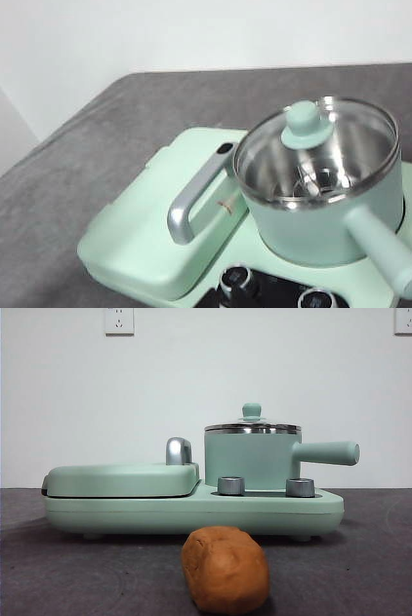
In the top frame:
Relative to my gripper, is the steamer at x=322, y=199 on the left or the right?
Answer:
right
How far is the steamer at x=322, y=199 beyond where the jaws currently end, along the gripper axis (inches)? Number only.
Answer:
9.4
